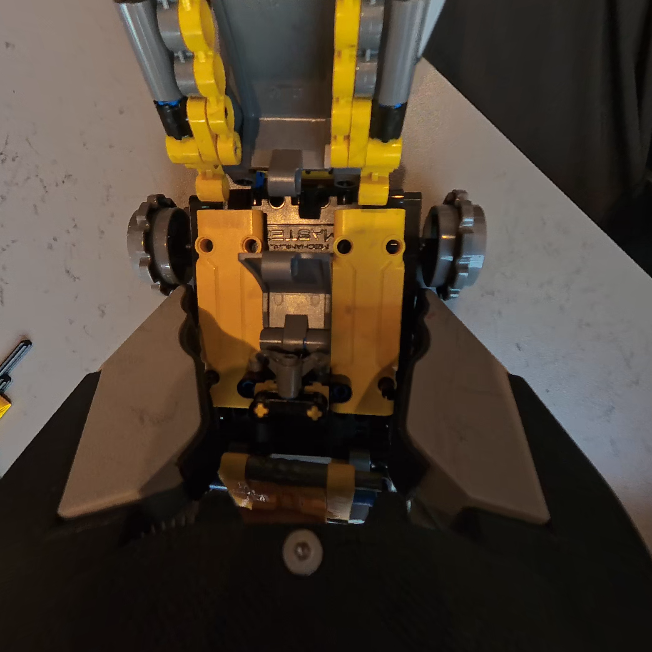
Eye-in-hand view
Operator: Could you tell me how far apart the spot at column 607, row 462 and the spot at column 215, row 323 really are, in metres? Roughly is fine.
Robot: Approximately 0.19 m.
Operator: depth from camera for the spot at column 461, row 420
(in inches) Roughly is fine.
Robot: The spot at column 461, row 420 sits about 3 in away.
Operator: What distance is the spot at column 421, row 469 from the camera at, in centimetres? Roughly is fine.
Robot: 7 cm, roughly.
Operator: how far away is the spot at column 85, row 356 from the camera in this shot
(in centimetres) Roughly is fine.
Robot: 17 cm from the camera.
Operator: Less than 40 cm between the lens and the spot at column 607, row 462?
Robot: Yes.
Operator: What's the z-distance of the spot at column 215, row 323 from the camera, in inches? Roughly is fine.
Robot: Looks like 4 in.
